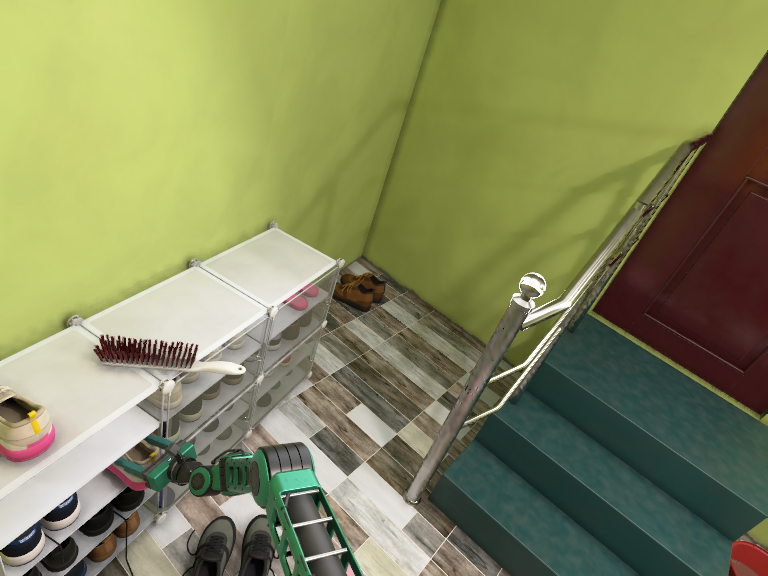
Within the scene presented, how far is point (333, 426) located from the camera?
6.959 ft

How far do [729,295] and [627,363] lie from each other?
499 mm

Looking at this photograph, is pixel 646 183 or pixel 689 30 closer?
pixel 689 30

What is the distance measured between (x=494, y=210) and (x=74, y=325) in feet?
6.480

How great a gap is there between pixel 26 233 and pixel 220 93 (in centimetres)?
63.7

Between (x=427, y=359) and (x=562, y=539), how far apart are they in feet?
3.600

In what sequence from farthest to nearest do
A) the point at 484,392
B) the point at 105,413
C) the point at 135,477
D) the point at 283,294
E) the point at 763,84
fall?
the point at 484,392 → the point at 763,84 → the point at 283,294 → the point at 135,477 → the point at 105,413

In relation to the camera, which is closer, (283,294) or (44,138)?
(44,138)

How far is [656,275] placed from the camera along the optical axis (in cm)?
222.8

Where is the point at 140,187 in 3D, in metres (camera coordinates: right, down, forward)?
(-0.662, -0.273, 1.330)

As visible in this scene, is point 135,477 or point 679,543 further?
point 679,543

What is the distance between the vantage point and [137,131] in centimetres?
123.3

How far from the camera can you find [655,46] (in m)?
1.951

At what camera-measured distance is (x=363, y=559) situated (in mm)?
1706

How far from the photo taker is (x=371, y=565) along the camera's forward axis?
5.570 ft

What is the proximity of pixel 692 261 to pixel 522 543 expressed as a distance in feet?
4.558

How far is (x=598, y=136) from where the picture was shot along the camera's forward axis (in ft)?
7.141

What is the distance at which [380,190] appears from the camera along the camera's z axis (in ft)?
9.837

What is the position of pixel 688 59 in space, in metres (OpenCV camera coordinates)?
(1.182, -0.887, 1.899)

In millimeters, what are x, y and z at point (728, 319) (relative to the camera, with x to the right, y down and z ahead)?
(1483, 136, 2107)

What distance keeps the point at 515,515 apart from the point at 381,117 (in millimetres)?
1905

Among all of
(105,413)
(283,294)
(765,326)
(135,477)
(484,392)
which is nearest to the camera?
(105,413)

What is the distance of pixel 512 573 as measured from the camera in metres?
1.798
